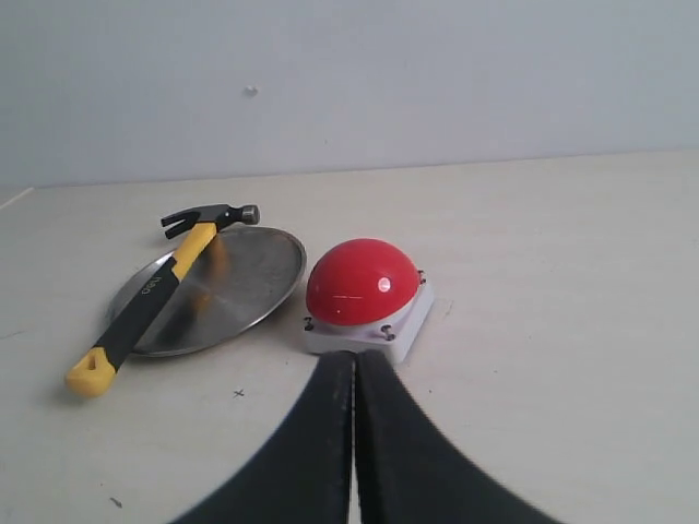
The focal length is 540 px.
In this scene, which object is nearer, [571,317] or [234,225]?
[571,317]

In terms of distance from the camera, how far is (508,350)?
1.284 feet

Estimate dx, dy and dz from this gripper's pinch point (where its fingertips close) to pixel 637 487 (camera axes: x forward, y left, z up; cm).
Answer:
(16.9, -15.3, -9.7)

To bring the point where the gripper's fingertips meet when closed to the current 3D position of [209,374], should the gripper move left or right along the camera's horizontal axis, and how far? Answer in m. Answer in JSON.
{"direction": "left", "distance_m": 0.116}

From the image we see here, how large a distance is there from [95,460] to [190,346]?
0.112 metres

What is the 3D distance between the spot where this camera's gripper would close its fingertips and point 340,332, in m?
0.294

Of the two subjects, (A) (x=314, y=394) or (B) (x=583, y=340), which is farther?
(B) (x=583, y=340)

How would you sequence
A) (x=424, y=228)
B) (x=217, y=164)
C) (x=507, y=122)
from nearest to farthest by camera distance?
(x=424, y=228)
(x=507, y=122)
(x=217, y=164)

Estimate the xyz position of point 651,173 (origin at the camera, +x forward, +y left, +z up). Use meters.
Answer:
(0.549, -0.307, 0.069)

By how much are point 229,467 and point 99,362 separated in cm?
15.2

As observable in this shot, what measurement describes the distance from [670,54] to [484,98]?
18.2 cm

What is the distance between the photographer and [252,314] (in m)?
0.501

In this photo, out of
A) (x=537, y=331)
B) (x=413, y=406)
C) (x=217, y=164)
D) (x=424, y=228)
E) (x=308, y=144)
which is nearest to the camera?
(x=413, y=406)

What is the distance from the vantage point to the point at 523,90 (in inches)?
23.57

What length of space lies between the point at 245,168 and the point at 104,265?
252 mm

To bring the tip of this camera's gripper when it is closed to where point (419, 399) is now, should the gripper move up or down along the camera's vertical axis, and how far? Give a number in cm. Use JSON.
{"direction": "down", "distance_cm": 7.6}

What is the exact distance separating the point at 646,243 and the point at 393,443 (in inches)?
17.71

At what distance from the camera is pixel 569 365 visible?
0.368m

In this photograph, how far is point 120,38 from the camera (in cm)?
76.6

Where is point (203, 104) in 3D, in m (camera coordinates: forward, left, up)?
(0.778, 0.207, 0.198)

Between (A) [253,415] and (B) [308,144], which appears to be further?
(B) [308,144]

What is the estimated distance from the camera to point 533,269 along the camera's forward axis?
464mm

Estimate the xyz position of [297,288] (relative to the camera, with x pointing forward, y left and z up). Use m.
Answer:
(0.524, 0.049, -0.046)

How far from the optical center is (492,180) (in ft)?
2.021

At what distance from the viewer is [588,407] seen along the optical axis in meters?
0.337

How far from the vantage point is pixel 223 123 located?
78.6 cm

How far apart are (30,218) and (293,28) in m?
0.547
